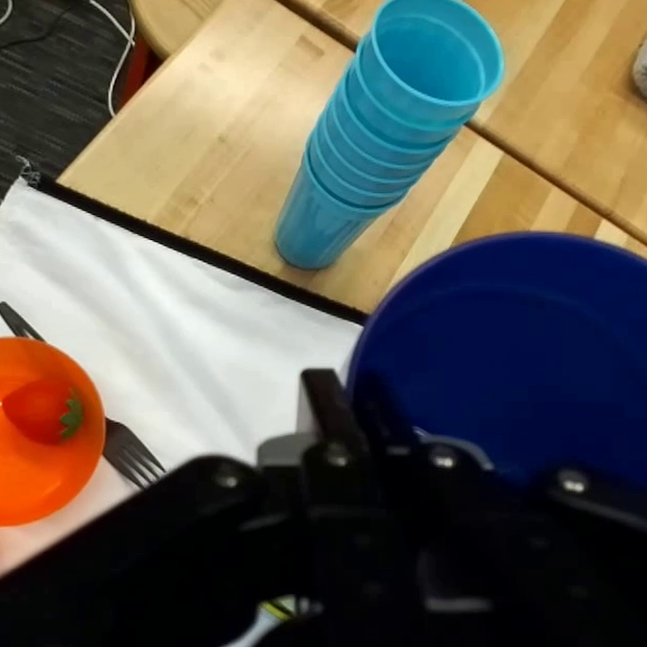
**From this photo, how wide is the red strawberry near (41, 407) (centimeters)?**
about 4.4cm

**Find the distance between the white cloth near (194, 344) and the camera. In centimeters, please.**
about 56.3cm

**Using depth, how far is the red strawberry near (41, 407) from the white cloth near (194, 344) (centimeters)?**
about 12.8cm

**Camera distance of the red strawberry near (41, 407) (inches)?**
about 19.3in

